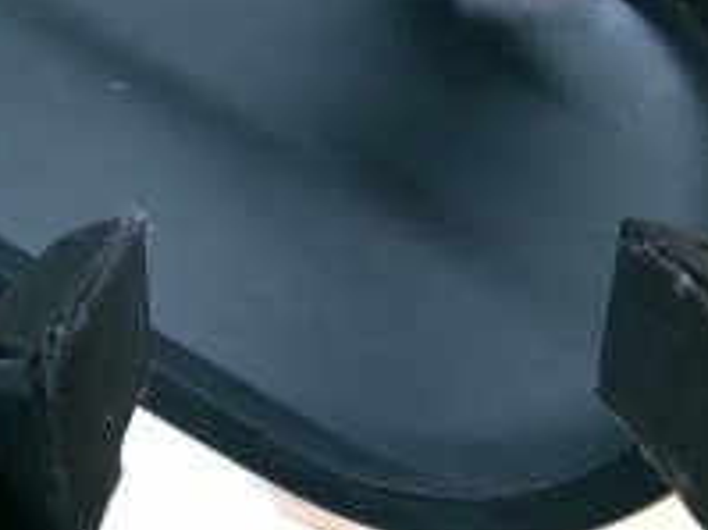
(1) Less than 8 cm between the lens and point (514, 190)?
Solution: No
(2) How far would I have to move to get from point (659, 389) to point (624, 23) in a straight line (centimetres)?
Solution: 13.1 cm
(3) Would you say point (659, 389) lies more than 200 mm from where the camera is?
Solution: No
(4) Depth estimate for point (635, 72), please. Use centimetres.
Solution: 19.7 cm
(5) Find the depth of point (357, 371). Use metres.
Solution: 0.193 m
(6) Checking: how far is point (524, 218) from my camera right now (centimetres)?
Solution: 19.5 cm
